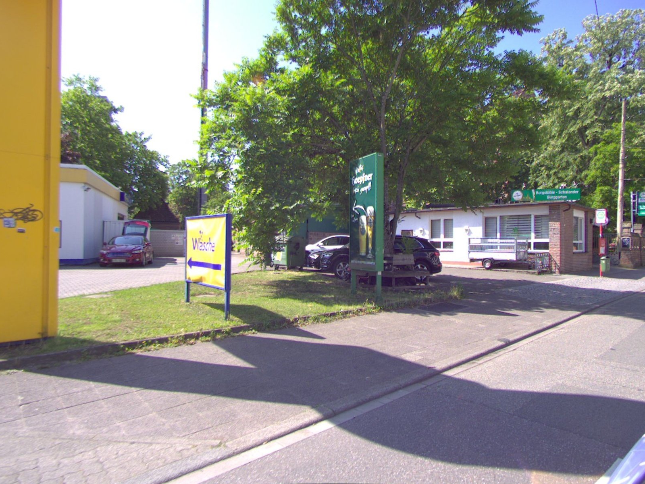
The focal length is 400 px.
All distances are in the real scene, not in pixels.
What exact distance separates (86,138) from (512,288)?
127 ft

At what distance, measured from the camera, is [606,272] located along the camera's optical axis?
20.3 m

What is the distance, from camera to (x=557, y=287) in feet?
43.8

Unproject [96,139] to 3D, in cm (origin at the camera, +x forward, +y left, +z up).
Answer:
(3871, 2150, 941)

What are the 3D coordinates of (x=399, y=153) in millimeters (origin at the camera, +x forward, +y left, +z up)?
(12123, -2361, 2611)

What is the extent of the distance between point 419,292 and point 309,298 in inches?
133

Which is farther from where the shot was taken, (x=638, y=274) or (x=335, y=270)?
(x=638, y=274)

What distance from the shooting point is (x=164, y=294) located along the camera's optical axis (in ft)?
28.8

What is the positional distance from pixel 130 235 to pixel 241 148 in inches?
446

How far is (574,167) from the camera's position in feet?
119

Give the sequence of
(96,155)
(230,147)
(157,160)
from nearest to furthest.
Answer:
(230,147) < (96,155) < (157,160)

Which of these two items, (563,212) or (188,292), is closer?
(188,292)

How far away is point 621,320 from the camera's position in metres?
7.90

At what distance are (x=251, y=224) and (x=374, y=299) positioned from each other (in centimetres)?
350

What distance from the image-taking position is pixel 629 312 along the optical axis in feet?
28.9

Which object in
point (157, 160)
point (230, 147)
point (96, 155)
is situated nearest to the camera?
point (230, 147)

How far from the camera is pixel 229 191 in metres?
9.28

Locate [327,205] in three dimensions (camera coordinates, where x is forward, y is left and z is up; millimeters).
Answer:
(16920, -226, 1478)

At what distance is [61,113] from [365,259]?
633cm

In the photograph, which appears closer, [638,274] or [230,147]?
[230,147]

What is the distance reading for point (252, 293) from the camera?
29.7 feet

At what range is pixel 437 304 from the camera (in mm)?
9188

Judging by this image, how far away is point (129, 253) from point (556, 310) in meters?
16.7
